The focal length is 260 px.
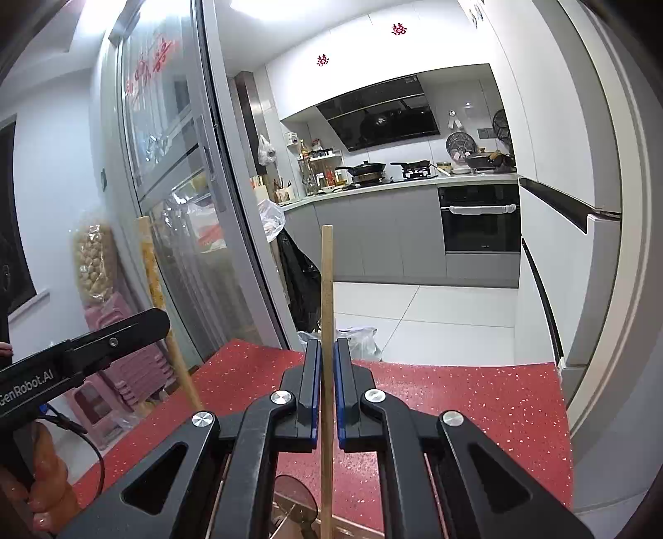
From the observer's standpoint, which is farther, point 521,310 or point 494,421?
point 521,310

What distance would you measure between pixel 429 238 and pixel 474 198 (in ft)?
1.442

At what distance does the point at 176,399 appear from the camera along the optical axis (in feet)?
1.510

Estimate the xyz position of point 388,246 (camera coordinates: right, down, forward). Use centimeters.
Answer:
(48.1, -28.0, 187.7)

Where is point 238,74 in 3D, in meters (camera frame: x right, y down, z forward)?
(-0.860, -2.098, 1.801)

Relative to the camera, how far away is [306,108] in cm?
179.9

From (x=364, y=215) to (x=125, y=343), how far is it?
6.228 ft

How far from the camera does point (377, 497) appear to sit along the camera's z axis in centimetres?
22.1

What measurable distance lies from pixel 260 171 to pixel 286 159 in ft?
0.862

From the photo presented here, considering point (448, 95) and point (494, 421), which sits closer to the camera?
point (494, 421)

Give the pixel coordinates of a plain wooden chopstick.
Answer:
(326, 290)

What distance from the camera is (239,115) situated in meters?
1.973

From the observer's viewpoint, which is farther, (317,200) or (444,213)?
(317,200)

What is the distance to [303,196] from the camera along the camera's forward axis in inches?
89.77

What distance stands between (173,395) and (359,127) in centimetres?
230.6

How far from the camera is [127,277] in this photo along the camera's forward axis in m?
1.159

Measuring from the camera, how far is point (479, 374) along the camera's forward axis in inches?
13.76

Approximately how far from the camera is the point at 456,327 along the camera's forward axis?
1.311 meters
